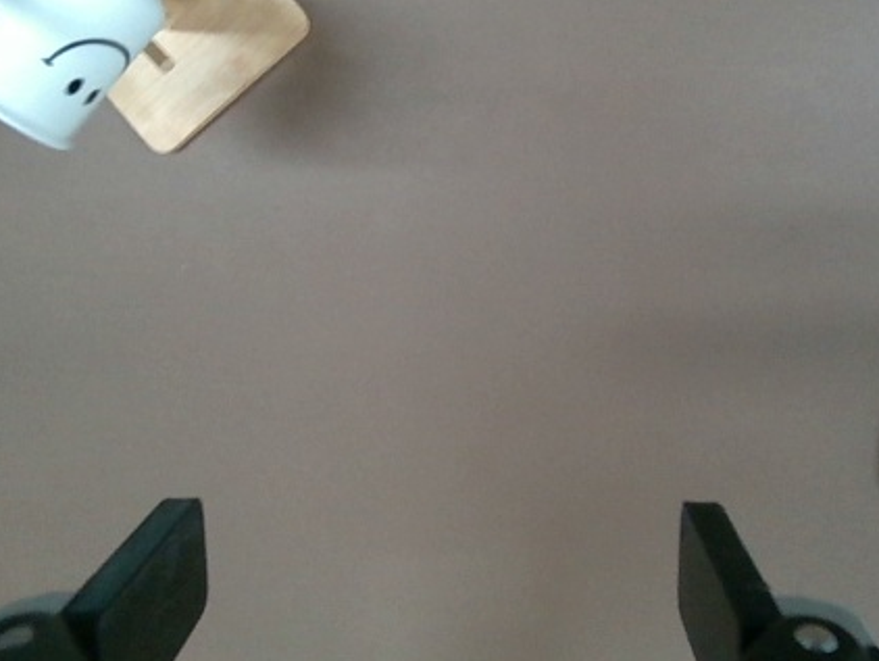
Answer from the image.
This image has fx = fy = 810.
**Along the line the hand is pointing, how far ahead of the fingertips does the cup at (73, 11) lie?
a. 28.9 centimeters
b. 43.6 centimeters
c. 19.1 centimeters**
c

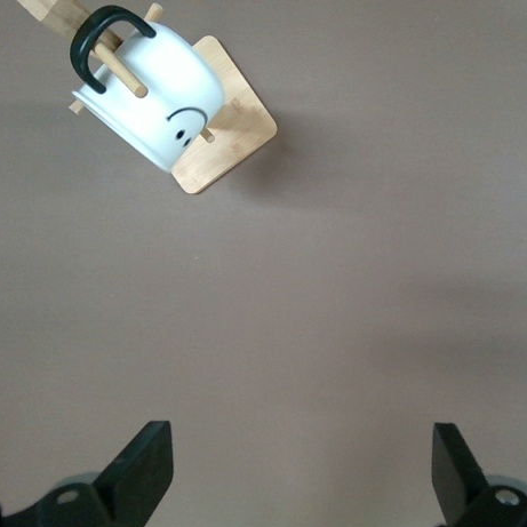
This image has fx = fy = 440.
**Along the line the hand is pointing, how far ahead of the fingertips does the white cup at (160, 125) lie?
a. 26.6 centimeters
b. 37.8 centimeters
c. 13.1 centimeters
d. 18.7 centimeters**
d

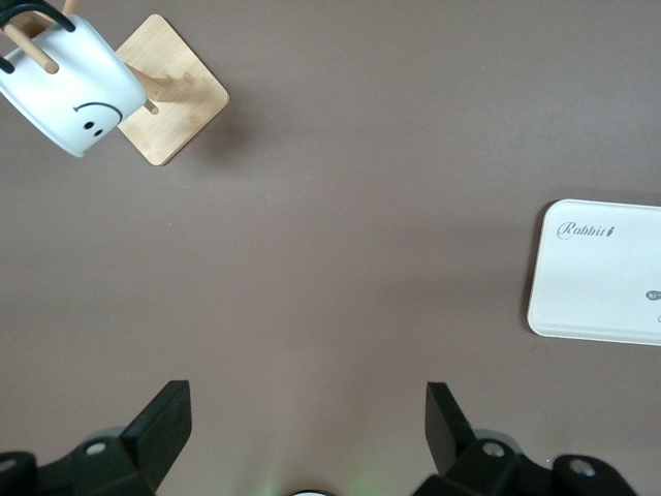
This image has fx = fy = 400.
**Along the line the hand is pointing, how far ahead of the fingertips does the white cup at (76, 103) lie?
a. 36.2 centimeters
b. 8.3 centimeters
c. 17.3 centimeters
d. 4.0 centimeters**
c

